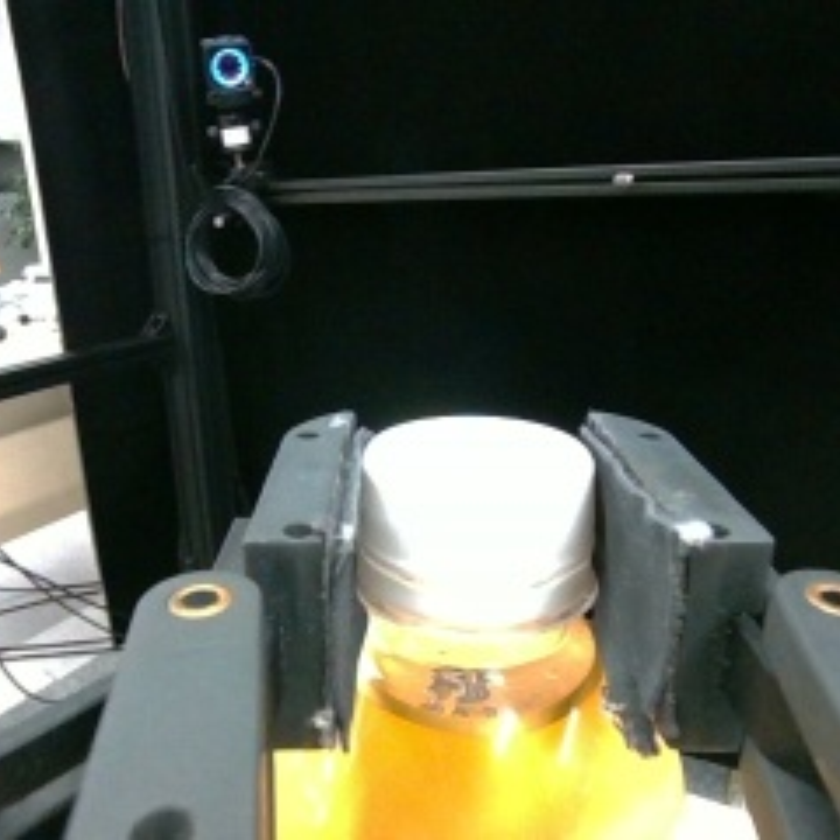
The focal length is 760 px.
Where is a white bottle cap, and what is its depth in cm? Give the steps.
Location: (477, 481)
Edges: (362, 523), (593, 523)
Span in the image = 593 - 362 = 231 px
True span ≈ 2.5 cm
Distance from the camera = focal length · true span / span in the image = 760 · 2.5 / 231 = 8.2 cm
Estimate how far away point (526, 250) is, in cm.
109.2
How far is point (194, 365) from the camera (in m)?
1.321
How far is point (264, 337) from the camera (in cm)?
134.0
